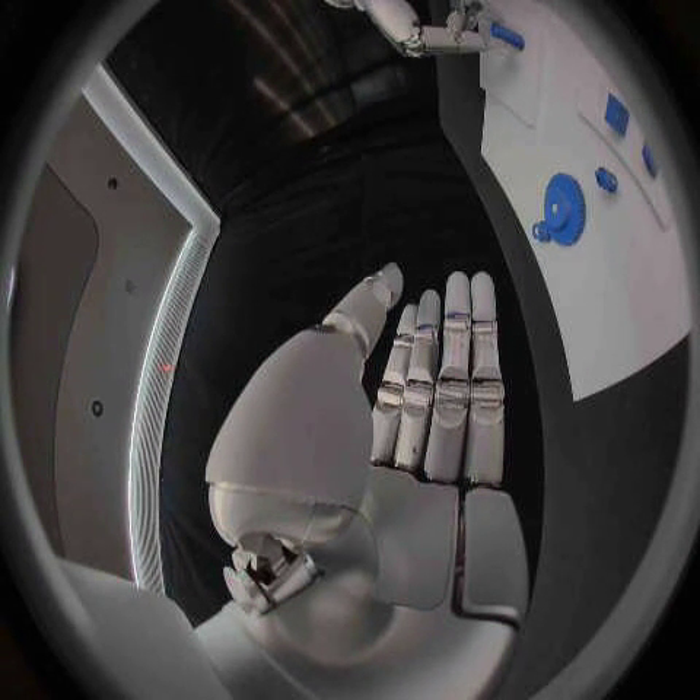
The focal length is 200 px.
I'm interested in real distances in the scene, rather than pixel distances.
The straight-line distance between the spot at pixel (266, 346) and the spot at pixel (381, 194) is 84.0 centimeters.
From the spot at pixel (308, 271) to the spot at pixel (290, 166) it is 83.0 centimeters.
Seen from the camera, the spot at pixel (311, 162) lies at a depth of 112.6 centimeters.
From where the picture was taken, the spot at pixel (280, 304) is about 97.1 centimeters away.
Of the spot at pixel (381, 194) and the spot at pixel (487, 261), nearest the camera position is the spot at pixel (487, 261).
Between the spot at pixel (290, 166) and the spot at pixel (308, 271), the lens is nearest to the spot at pixel (308, 271).
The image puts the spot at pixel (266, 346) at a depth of 94.6 centimeters.
